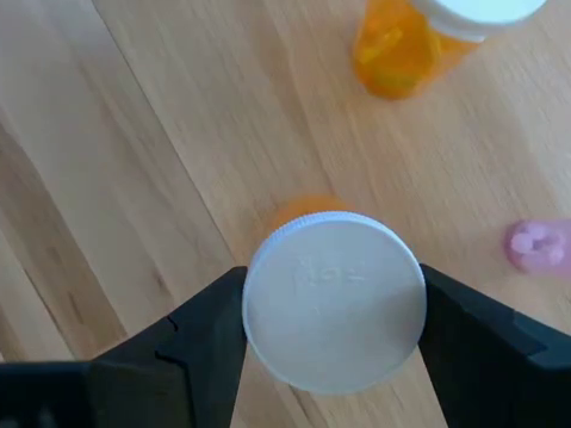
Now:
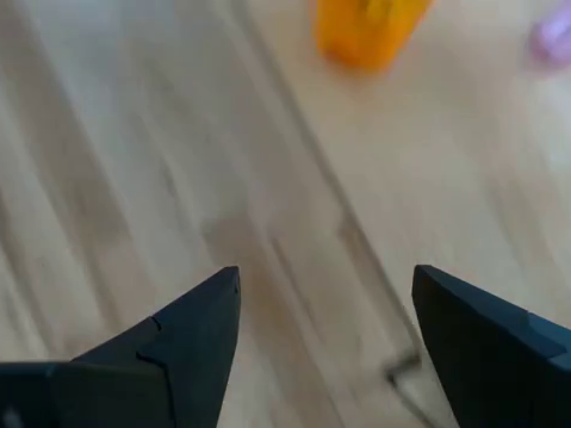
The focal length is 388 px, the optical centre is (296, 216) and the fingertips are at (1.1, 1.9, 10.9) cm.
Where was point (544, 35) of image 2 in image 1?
[516, 242]
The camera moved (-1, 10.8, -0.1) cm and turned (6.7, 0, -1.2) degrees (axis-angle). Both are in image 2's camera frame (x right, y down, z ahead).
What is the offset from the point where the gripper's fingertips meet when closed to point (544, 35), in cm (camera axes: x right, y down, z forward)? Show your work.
Same point in image 1: (516, 242)
Lens distortion: small
Corrected for the turn = (516, 242) rotated by (-6.7, 0, 1.2) degrees = (518, 293)
Disparity in y = 293 - 35 = 258 px
Pixels from centre = 293 - 216 = 77 px
Depth = (focal length * move down - pixels from centre * move ahead) / disparity = (388 * 10.8 - 77 * (-0.1)) / 258 = (4190.4 - (-7.7)) / 258 = 4198.1 / 258 = 16.3 cm
Right of the camera = (x - centre x) * depth / focal length = (544 - 296) * 16.3 / 388 = 10.4 cm
Down from the camera = (y - centre y) * depth / focal length = (35 - 216) * 16.3 / 388 = -7.6 cm
From the fingertips = (right, down, depth) - fingertips = (10.4, -7.6, 16.3) - (1.1, 1.9, 10.9) = (9.3, -9.5, 5.4) cm
Between the fingers? no
